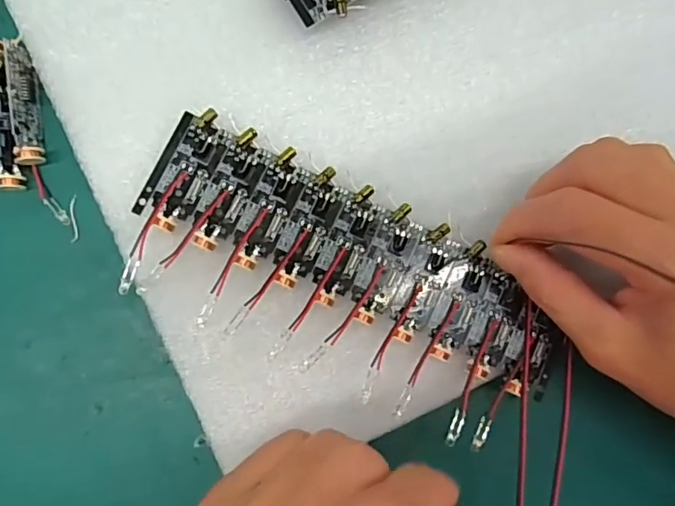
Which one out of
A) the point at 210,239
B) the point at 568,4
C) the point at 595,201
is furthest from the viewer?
the point at 568,4

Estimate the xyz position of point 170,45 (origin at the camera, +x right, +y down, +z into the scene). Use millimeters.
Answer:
(-63, -78, 204)

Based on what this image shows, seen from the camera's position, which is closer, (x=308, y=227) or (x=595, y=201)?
(x=595, y=201)

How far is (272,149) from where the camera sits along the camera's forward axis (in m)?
0.200

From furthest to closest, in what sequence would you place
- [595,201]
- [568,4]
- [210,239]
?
[568,4]
[210,239]
[595,201]

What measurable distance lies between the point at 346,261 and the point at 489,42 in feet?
0.341

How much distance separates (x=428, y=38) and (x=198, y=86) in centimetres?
9.0

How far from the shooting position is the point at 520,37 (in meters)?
0.212

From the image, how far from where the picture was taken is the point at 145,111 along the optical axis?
0.663 ft

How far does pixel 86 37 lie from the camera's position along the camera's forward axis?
0.659ft

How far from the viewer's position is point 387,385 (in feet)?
0.655

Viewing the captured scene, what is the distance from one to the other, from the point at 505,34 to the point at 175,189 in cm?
14.1

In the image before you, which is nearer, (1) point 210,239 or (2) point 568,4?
(1) point 210,239

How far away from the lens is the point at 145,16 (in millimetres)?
204

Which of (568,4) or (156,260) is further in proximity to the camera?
(568,4)

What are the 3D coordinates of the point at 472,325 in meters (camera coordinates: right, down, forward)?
(0.051, 0.027, 0.201)

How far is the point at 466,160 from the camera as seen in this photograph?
0.207 m

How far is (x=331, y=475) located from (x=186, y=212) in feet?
0.343

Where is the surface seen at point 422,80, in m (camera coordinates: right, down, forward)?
(0.033, -0.067, 0.208)

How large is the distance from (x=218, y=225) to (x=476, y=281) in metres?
0.098

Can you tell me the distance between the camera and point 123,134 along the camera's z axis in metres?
0.201

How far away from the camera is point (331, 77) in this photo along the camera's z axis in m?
0.206

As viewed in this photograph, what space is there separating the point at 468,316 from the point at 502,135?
2.84 inches
